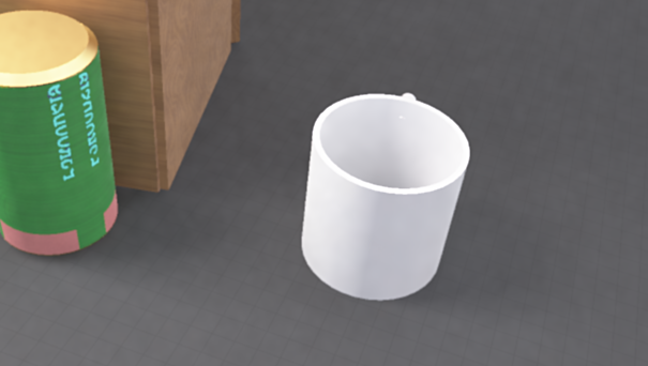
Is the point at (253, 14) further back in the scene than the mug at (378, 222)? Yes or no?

Yes

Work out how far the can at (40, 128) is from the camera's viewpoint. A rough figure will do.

Around 372 mm

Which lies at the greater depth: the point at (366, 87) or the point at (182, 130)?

The point at (366, 87)

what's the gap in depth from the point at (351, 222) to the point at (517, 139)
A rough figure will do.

Around 161 mm

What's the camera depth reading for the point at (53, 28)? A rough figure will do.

Around 385 mm

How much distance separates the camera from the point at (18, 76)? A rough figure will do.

Around 354 mm

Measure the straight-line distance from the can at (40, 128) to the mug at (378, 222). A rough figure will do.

Around 172 mm

